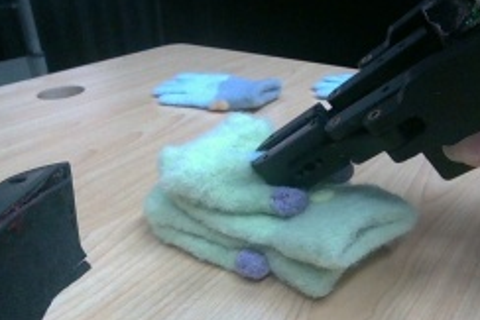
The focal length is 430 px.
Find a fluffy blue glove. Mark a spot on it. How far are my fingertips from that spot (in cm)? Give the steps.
Where the fingertips would meet: pixel (282, 191), depth ≈ 11.2 cm
Fluffy blue glove: pixel (217, 93), depth ≈ 40.4 cm
Forward = object depth - fingertip depth = 40.4 - 11.2 = 29.2 cm
Right of the fingertips ≈ -3.4 cm
Down from the fingertips ≈ -7.6 cm
Straight-line distance = sqrt(forward^2 + right^2 + down^2) = sqrt(29.2^2 + (-3.4)^2 + (-7.6)^2) = 30.4 cm
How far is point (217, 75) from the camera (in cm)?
45.0
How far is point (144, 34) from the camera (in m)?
2.075
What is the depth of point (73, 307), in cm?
18.1
